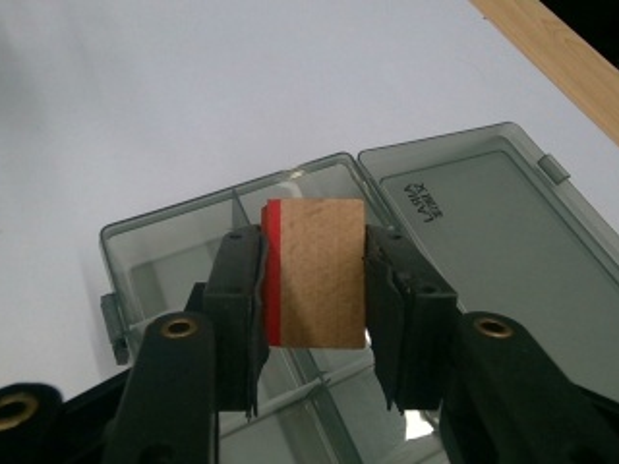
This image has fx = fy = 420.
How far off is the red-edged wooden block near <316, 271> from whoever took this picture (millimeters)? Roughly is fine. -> 92
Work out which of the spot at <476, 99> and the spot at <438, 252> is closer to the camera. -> spot at <438, 252>
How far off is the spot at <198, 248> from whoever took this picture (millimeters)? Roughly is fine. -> 227
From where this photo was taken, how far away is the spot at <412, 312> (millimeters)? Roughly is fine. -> 72
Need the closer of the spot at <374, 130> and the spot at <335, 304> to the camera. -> spot at <335, 304>
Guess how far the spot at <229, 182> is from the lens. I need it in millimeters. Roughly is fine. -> 253
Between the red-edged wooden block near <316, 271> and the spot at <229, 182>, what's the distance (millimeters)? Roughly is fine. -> 173
